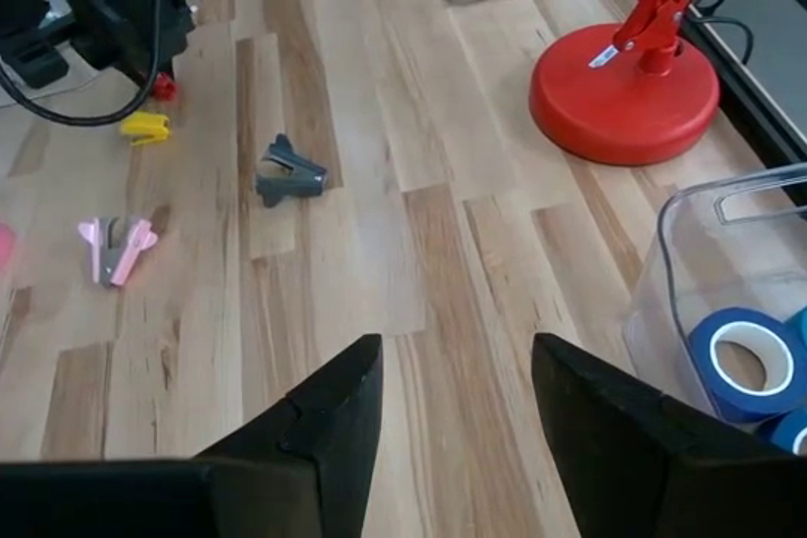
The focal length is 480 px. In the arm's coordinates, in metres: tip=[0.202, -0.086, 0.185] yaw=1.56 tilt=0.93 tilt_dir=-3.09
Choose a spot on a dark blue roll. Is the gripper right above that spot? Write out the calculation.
Dark blue roll: at (740, 326)
Spot straight below the gripper: (468, 486)
Gap right in the picture ~ 0.163 m
Gap up in the picture ~ 0.079 m
Picture right, in the arm's axes = (cos(yaw), sin(yaw)) = (cos(1.56), sin(1.56)) = (0.011, 1.000)
Picture up, in the arm's axes = (-sin(yaw), cos(yaw)) = (-1.000, 0.011)
Move = gap right * picture right + gap up * picture up = 0.163 * (0.011, 1.000) + 0.079 * (-1.000, 0.011) = (-0.077, 0.164) m
Target = tip + move = (0.202, -0.086) + (-0.077, 0.164) = (0.125, 0.078) m
Length of the move = sqrt((-0.077)**2 + 0.164**2) = 0.181 m
Lined up (within 0.02 m)? 0.181 >= 0.02, so no
